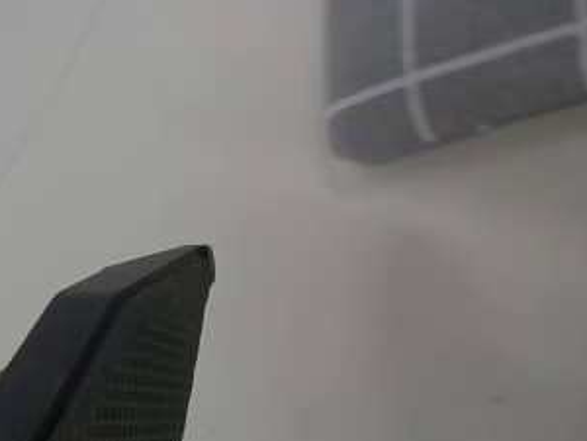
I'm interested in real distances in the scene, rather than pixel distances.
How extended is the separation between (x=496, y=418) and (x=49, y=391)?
7.4 cm

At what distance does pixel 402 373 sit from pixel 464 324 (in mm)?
14

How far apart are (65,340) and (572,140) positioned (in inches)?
3.35

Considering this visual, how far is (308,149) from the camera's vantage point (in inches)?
6.74

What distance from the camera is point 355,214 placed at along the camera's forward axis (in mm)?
153

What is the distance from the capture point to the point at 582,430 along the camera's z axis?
10.6cm

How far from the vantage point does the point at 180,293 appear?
0.094m

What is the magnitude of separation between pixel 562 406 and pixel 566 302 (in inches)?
0.61

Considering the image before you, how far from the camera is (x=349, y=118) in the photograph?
6.22 inches

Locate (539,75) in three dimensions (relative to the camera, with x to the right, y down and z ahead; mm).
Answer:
(40, -24, 123)

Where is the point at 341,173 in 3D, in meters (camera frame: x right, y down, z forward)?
(0.010, -0.010, 0.161)

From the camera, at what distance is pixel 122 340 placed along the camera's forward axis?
0.075 meters

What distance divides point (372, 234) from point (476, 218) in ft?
0.078

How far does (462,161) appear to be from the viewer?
0.453 ft

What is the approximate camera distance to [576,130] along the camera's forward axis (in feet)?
0.398

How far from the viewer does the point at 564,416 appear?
0.358ft

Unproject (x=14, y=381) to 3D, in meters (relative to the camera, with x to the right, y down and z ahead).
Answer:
(-0.023, 0.013, 0.068)

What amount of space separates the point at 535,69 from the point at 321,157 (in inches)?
2.21
